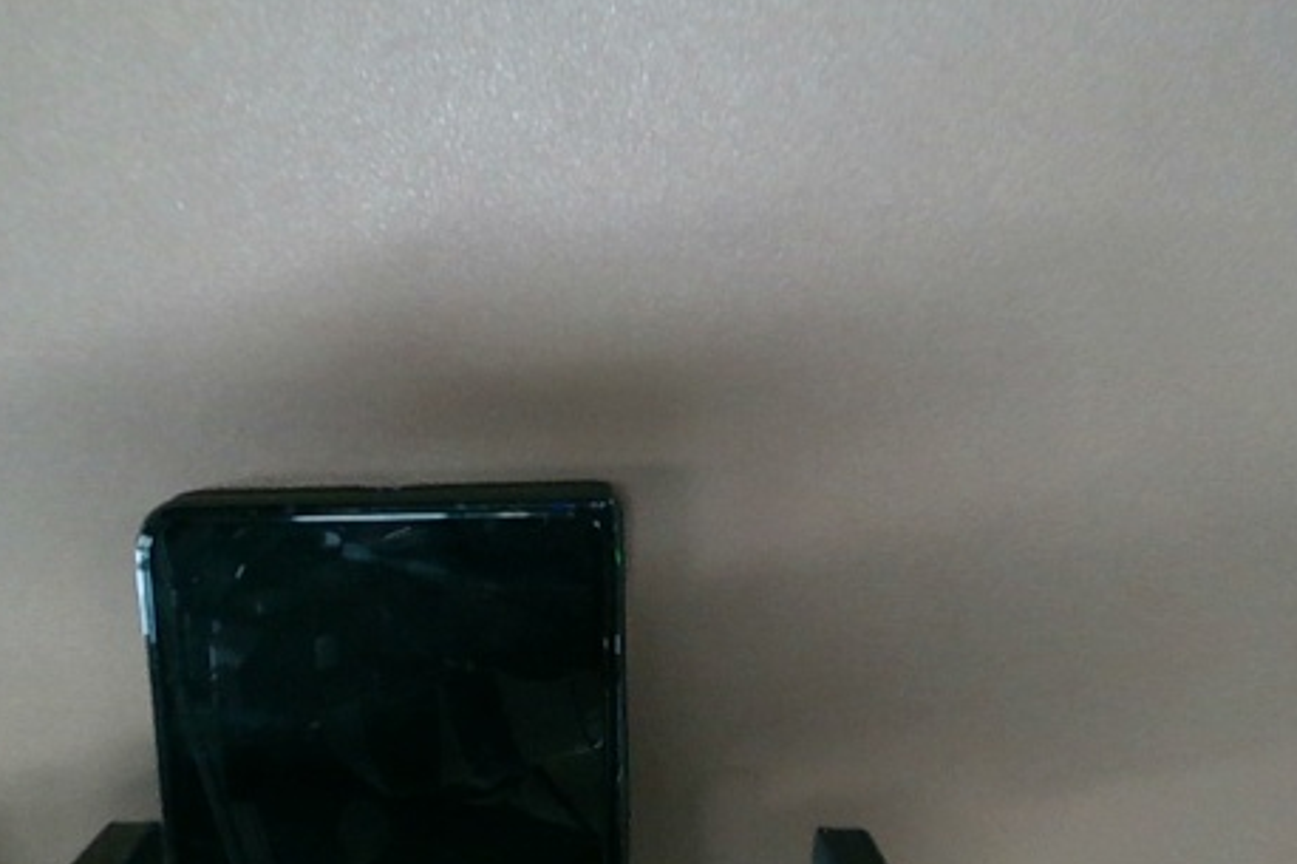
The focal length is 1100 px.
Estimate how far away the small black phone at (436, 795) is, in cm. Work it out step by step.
Actual size ≈ 6.5 cm
Endpoints: (162, 798), (623, 793)
Apparent size = √((623 - 162)² + (798 - 793)²) = 461 px
Depth = focal length × actual size / apparent size = 1100 × 6.5 / 461 = 15.5 cm
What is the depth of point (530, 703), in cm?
15.2
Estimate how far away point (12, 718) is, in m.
0.175
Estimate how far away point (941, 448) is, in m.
0.169
